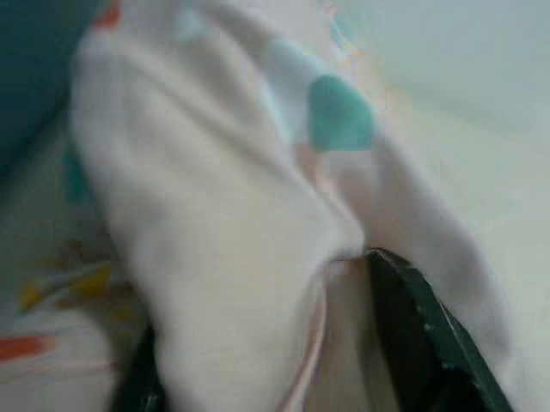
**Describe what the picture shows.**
A blurry close-up shows pale fabric with colourful printed shapes bunched up between dark gripper fingers, with a pale surface to the right and a dark teal area at the upper left.

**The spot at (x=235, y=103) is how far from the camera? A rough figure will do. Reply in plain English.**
Maybe 85 mm.

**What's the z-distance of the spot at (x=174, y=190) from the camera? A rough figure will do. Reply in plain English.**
Around 72 mm.

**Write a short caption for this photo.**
A gripper pinches a fold of pale patterned cloth.

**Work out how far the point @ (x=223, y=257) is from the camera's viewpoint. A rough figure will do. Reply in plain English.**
Approximately 66 mm.

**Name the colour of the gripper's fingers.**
Black

